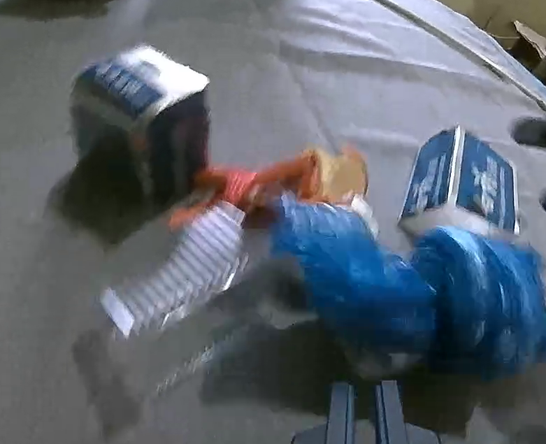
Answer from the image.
### What's the distance between the small box at 142,112 and the blue bag at 414,287 in metres?
approximately 0.134 m

### From where this photo was taken, how far away is the small box at 142,112 in metres?
approximately 0.171 m

### Need the farther of the blue bag at 414,287 and the spot at pixel 81,147 from the camera.
the spot at pixel 81,147

### Which of these two is further from the camera: the spot at pixel 231,19, the spot at pixel 166,127?
the spot at pixel 231,19

